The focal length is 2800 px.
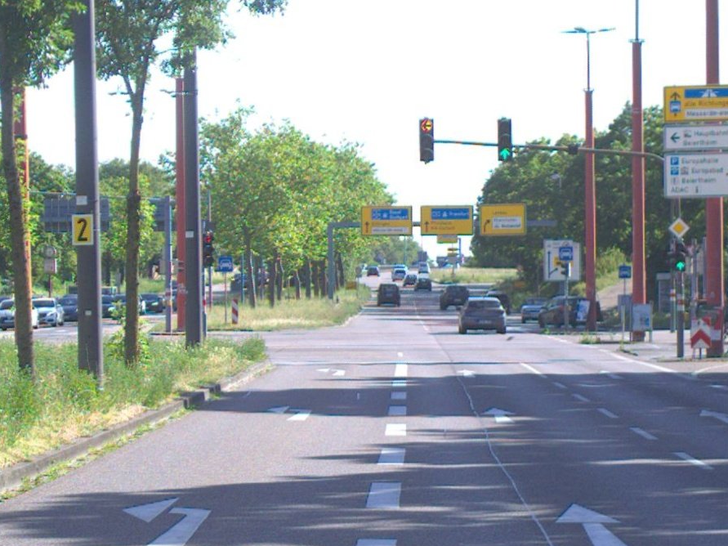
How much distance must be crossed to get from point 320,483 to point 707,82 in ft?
167

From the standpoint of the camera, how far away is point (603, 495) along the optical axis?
73.3 ft

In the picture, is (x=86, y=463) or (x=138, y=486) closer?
(x=138, y=486)

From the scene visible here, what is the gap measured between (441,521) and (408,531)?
0.87 m

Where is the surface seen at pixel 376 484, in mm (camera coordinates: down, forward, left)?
(1760, 23479, -104)

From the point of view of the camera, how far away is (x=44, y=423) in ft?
82.9

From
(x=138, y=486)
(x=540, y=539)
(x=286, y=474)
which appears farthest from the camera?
(x=286, y=474)

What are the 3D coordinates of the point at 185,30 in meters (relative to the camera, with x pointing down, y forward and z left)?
(-3.82, 44.45, 2.84)

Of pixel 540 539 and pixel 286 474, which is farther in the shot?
pixel 286 474

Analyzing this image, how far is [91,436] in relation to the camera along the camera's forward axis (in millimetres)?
27457

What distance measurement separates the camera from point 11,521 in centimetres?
1887

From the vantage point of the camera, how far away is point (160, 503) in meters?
20.7

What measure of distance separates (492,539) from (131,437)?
458 inches

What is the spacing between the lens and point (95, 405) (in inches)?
1217

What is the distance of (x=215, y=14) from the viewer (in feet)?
135

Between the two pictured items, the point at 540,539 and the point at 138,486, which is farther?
the point at 138,486

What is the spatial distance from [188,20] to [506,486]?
2216cm

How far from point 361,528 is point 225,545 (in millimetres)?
1750

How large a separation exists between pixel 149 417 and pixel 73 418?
10.8 feet

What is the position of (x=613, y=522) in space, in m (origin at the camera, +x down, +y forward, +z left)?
(1.73, 19.67, -1.74)

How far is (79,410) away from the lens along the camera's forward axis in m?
30.3

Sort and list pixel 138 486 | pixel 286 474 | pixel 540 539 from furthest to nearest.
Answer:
pixel 286 474 > pixel 138 486 > pixel 540 539

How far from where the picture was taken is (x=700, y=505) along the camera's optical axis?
21442mm
